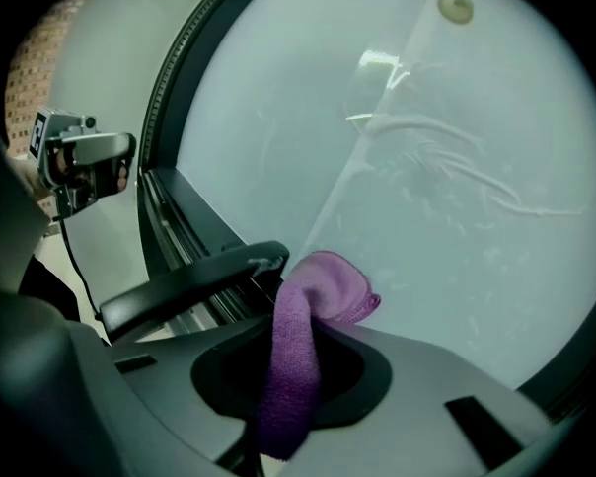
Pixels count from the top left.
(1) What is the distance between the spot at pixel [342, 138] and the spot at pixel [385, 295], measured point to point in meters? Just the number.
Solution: 0.145
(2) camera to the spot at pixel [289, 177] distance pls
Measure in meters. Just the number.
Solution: 0.147
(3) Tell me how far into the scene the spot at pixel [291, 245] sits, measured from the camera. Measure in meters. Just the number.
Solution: 0.162
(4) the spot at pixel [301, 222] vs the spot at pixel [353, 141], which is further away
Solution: spot at pixel [301, 222]
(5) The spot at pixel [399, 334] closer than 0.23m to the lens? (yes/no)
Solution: Yes
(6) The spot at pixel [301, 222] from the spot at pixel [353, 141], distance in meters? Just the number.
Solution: 0.089
